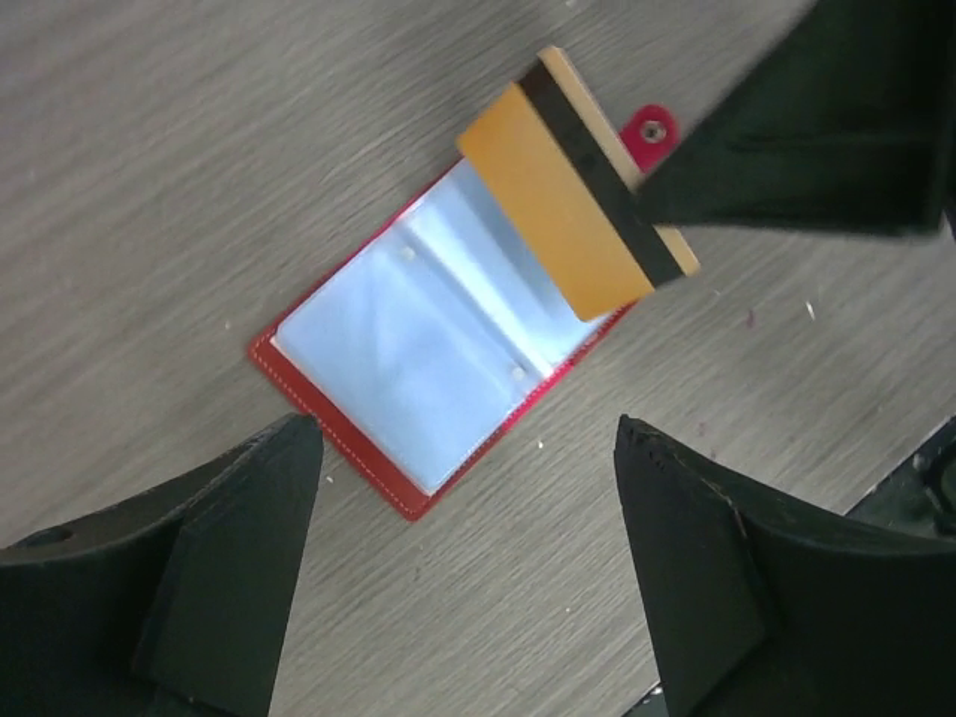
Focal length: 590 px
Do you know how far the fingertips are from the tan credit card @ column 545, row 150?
That's about 10.6cm.
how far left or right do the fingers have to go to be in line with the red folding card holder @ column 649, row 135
Just about 7.8cm right.
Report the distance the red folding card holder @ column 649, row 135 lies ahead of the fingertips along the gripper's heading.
Approx. 15.3cm.
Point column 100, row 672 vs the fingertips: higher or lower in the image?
Point column 100, row 672 is lower in the image.
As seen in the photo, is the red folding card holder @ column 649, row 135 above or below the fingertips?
In the photo, the red folding card holder @ column 649, row 135 is above the fingertips.
